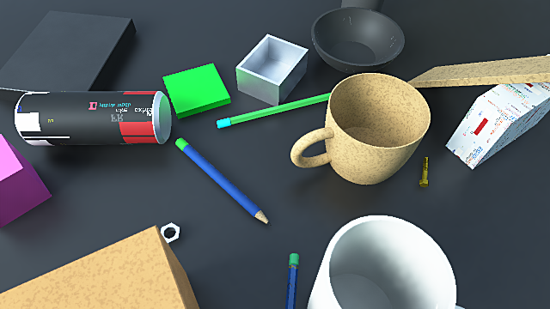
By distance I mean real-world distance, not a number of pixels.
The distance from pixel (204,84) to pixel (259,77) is 2.8 inches.
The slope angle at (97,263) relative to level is 0°.
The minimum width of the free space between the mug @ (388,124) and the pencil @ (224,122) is 1.6 inches.
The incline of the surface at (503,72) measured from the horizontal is 42°.
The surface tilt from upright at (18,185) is 0°.
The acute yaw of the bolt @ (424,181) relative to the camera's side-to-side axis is 73°.
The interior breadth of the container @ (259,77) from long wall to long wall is 1.9 inches.
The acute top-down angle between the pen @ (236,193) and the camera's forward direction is 47°.
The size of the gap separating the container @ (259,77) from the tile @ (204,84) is 0.6 inches.
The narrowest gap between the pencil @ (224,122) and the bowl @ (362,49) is 1.0 inches.
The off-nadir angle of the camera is 35°.
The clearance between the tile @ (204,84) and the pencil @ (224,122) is 0.9 inches.
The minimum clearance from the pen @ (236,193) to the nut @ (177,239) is 2.1 inches.
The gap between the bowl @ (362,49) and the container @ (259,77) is 0.4 inches.
